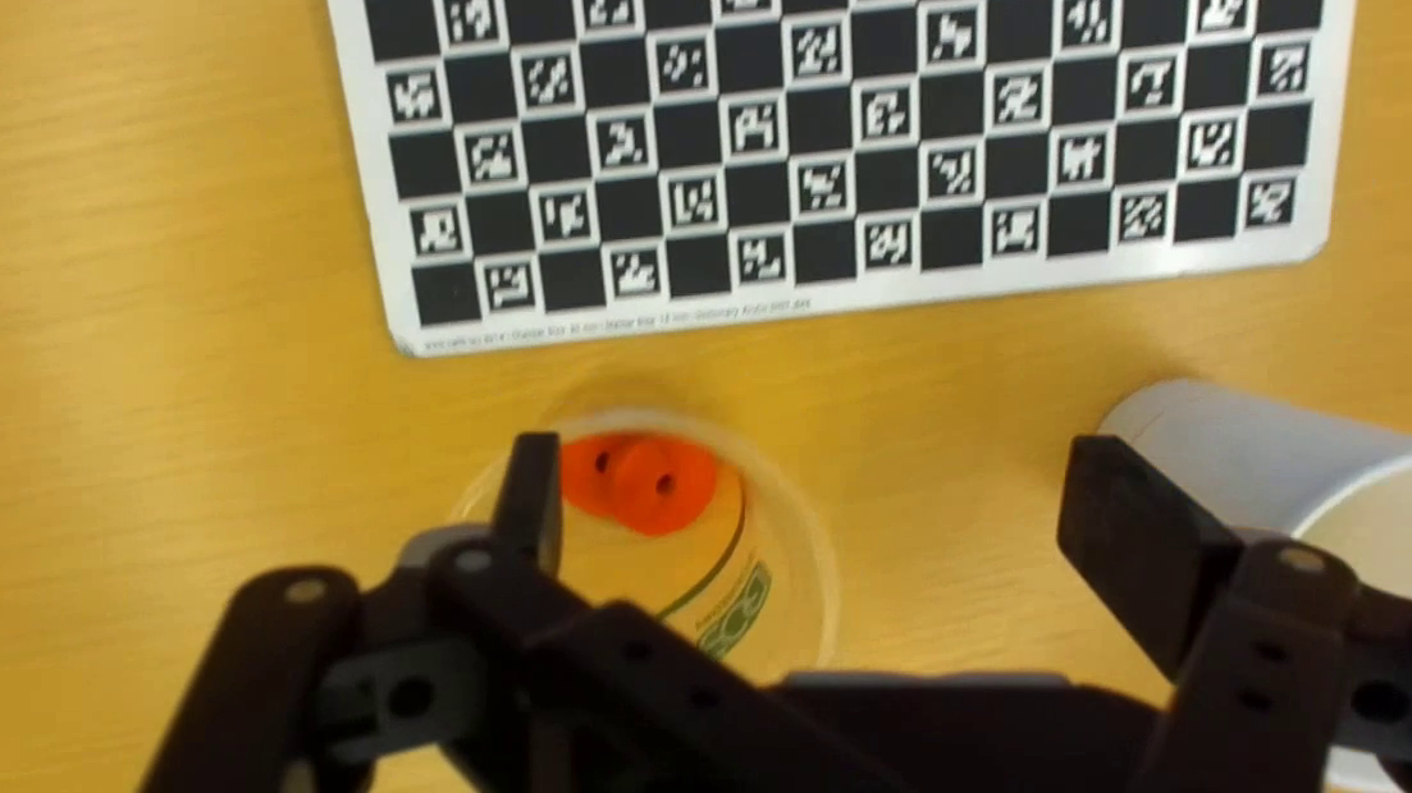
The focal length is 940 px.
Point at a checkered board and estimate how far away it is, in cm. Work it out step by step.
Position in the image: (745, 97)
Edges: (350, 113), (1340, 113)
Apparent size = 1340 - 350 = 990 px
True size ~ 30.1 cm
Depth = focal length * true size / apparent size = 940 * 30.1 / 990 = 28.6 cm
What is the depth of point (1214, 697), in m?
0.085
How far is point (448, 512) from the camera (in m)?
0.324
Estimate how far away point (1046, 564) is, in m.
0.332
